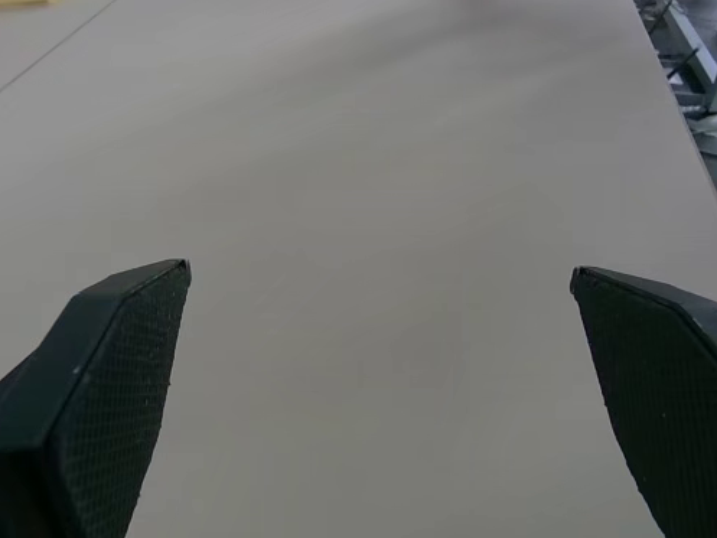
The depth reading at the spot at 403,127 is 28.9cm.
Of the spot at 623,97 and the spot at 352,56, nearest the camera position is the spot at 623,97.
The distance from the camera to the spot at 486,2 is 39.1cm.
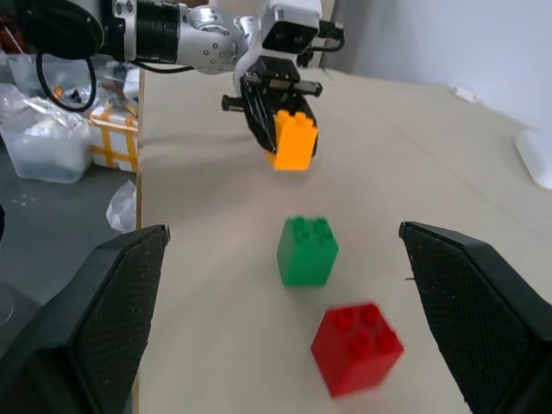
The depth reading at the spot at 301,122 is 29.7cm.
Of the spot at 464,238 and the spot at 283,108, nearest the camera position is the spot at 464,238.
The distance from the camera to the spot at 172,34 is 31.7cm.
